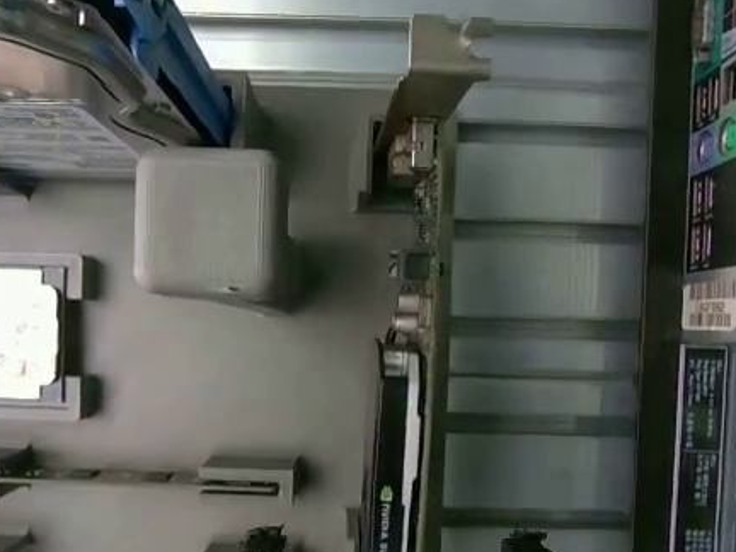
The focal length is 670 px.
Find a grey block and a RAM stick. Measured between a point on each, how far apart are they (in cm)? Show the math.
Grey block: pixel (212, 222), depth ≈ 13.0 cm
RAM stick: pixel (104, 477), depth ≈ 25.6 cm
Difference in the image plane ≈ 10.1 cm
Depth difference = 25.6 − 13.0 = 12.6 cm
Straight-line distance = √(difference in the image plane² + depth difference²) = √(10.1² + 12.6²) = 16.1 cm
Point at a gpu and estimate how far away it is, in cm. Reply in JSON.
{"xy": [399, 465], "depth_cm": 19.9}
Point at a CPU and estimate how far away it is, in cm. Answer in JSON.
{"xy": [7, 333], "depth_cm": 25.6}
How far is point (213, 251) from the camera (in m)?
0.130
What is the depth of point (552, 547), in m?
0.281
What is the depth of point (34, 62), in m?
0.143
